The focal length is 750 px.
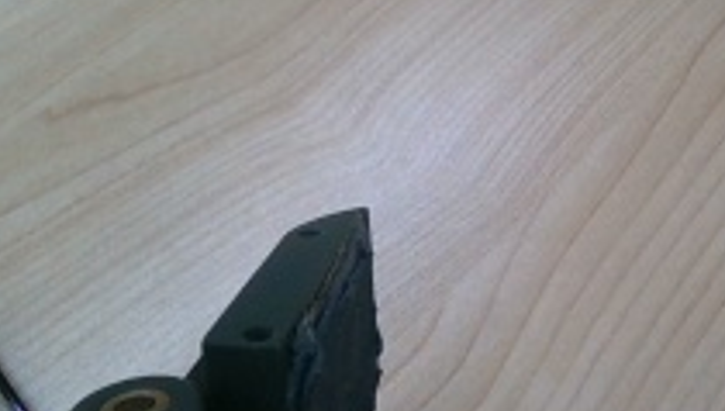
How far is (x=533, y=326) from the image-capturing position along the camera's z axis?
17.9 cm

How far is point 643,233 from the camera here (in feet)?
0.634

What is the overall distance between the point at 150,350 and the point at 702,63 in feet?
0.574

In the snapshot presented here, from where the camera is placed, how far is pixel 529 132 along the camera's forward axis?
20.2 cm

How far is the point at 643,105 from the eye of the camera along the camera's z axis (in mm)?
211

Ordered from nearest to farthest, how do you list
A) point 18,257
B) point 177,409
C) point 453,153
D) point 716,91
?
point 177,409 < point 18,257 < point 453,153 < point 716,91

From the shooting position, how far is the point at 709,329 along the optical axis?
7.21 inches

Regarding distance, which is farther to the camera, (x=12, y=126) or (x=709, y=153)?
(x=709, y=153)

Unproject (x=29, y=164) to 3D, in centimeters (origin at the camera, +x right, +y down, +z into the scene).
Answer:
(-7.3, -0.9, 18.3)

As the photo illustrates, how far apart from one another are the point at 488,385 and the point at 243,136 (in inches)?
3.33

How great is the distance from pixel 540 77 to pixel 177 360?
0.397 ft

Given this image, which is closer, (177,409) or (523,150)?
(177,409)

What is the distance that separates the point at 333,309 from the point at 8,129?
0.419ft

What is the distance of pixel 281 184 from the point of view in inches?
7.40

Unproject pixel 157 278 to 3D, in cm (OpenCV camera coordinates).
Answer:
(-4.4, 1.6, 17.5)

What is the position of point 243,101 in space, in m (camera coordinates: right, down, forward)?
(-0.028, -0.025, 0.196)

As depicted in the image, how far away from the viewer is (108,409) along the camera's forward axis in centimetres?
7.4

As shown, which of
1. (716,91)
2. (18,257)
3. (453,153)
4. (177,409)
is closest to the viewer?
(177,409)

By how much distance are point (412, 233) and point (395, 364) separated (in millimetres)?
33

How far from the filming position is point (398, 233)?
18.6 cm

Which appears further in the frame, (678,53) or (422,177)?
(678,53)

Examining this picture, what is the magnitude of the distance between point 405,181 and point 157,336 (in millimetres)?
68

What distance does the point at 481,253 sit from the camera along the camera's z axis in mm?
186
